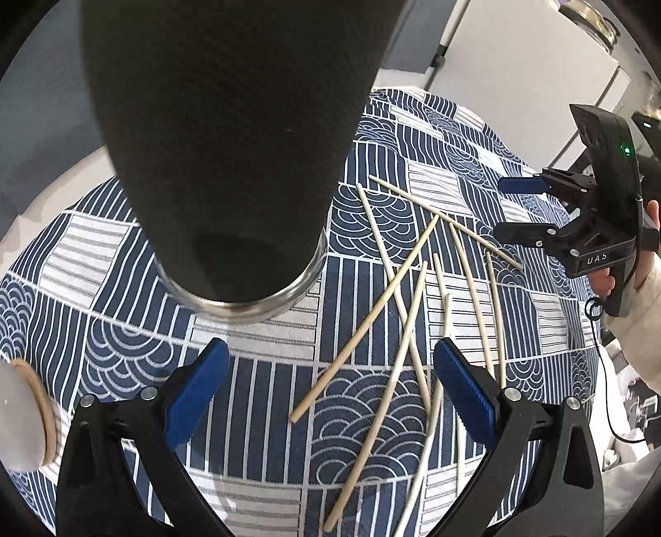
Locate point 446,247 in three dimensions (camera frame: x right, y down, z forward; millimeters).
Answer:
(102, -19, 205)

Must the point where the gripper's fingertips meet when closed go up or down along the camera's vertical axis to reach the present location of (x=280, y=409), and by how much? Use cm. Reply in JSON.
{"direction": "down", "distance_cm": 4.0}

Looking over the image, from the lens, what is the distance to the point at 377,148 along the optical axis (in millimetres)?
252

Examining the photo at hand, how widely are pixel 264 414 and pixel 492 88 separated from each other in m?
0.893

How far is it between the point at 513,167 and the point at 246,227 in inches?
20.40

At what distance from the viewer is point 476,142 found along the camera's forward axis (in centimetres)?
36.7

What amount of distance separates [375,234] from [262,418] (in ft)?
0.484

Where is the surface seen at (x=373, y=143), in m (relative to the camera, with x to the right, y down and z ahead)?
(0.049, -0.140, 0.256)

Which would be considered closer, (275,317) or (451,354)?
(451,354)

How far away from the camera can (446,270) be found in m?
0.193

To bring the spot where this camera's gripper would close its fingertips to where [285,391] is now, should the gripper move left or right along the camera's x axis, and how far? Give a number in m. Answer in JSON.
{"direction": "left", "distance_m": 0.023}

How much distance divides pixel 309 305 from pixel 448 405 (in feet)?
0.380

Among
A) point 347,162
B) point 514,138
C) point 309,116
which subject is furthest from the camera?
point 514,138

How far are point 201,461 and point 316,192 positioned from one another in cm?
14.6

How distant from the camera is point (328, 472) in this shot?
0.349 feet

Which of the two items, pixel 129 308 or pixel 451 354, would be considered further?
pixel 129 308

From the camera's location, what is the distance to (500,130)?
22.32 inches

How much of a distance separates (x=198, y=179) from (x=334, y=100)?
4.7 cm

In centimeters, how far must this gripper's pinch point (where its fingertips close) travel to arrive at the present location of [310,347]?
1.7

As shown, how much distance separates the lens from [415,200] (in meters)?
0.224

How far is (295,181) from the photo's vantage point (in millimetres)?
83

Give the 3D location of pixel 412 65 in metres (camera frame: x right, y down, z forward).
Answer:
(0.216, -0.532, 0.480)

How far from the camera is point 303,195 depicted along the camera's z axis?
0.091m

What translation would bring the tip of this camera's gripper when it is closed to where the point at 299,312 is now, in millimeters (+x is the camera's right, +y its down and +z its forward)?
(-18, -9, 19)

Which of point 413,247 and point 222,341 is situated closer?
point 222,341

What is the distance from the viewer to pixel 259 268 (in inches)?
4.62

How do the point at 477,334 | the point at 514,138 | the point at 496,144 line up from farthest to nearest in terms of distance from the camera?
the point at 514,138 > the point at 496,144 > the point at 477,334
